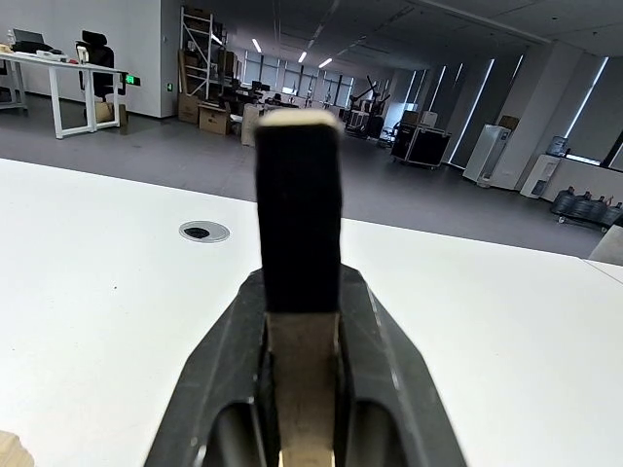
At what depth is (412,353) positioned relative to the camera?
0.208 ft

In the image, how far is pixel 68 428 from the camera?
6.18 inches

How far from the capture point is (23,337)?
197 mm

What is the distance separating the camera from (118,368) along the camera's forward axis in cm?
19.0

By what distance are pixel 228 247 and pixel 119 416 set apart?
19.7cm

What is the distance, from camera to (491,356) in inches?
10.24

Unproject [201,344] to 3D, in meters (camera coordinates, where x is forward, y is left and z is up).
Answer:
(0.065, 0.023, -0.020)

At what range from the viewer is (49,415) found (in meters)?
0.16

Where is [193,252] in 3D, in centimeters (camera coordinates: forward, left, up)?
(31.6, 12.2, 0.0)

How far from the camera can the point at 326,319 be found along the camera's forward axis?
2.48 inches

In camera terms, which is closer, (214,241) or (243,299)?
(243,299)

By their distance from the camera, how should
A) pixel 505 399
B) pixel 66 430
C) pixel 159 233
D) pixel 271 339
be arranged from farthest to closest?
pixel 159 233 → pixel 505 399 → pixel 66 430 → pixel 271 339

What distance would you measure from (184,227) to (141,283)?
113 millimetres

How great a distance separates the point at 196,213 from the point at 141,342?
8.63 inches

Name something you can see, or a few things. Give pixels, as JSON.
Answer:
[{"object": "black-banded crossbar", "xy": [299, 196]}]

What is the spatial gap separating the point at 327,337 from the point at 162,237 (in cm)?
31.6

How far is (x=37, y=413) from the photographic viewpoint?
0.16 meters

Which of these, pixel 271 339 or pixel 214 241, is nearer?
pixel 271 339
